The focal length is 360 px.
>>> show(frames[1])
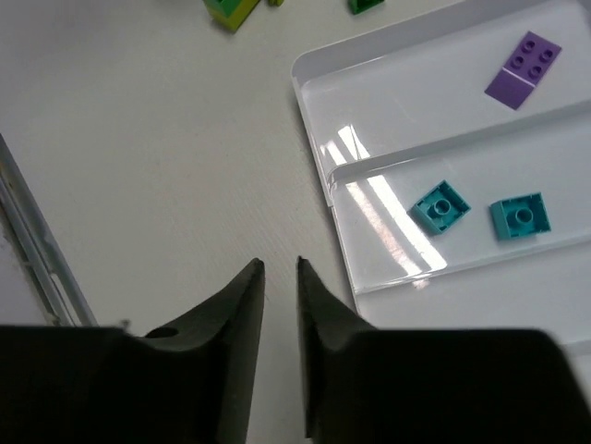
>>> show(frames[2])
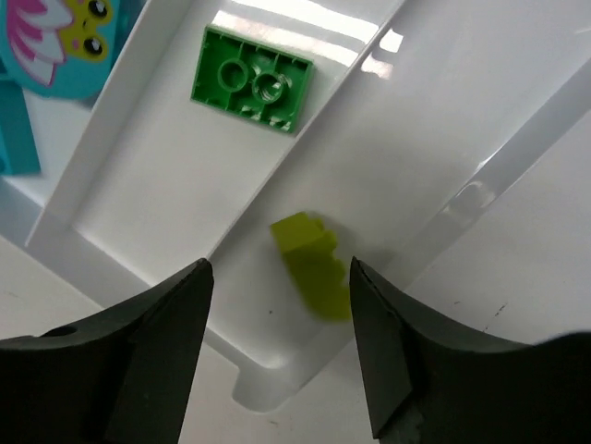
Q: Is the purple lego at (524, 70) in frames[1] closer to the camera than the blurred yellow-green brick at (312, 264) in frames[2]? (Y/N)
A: N.
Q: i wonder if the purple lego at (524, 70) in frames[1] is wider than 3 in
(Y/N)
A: N.
